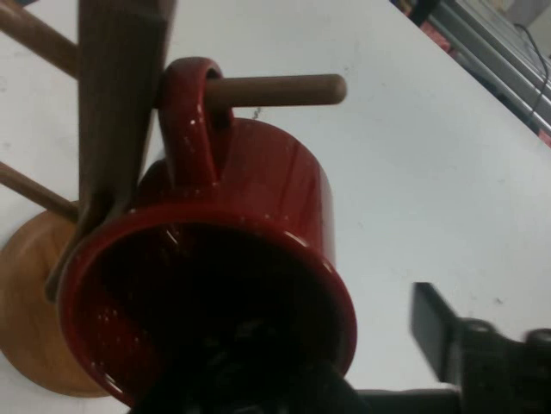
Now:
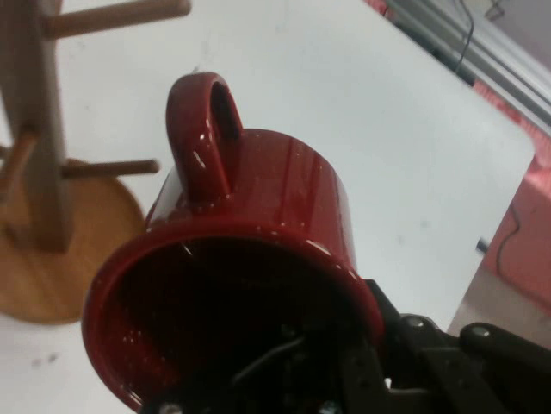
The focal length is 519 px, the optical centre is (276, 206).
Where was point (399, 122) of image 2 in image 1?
[475, 180]
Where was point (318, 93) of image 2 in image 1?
[388, 143]
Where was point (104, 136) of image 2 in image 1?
hidden
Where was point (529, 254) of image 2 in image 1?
out of view
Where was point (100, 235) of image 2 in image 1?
hidden
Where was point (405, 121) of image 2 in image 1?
[481, 179]
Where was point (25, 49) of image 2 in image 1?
[119, 121]
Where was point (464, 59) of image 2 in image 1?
[536, 112]
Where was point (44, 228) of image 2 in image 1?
hidden
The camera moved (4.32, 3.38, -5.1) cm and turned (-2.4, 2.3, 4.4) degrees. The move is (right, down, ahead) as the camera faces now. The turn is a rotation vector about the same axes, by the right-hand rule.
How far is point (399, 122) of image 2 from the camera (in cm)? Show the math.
In image 1: (475, 180)
Lens distortion: small
Without the rotation = (475, 180) rotated by (2.4, -2.3, -4.4) degrees = (449, 144)
Parallax in x = 449 - 399 = 50 px
Pixels from centre = 449 - 276 = 173 px
Depth = (focal length * move right - pixels from centre * move ahead) / parallax = (519 * 4.32 - 173 * (-5.1)) / 50 = (2242.08 - (-882.3)) / 50 = 3124.38 / 50 = 62.5 cm
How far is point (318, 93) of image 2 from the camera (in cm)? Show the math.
In image 1: (388, 143)
Lens distortion: small
Without the rotation = (388, 143) rotated by (2.4, -2.3, -4.4) degrees = (361, 114)
Parallax in x = 361 - 318 = 43 px
Pixels from centre = 361 - 276 = 85 px
Depth = (focal length * move right - pixels from centre * move ahead) / parallax = (519 * 4.32 - 85 * (-5.1)) / 43 = (2242.08 - (-433.5)) / 43 = 2675.58 / 43 = 62.2 cm
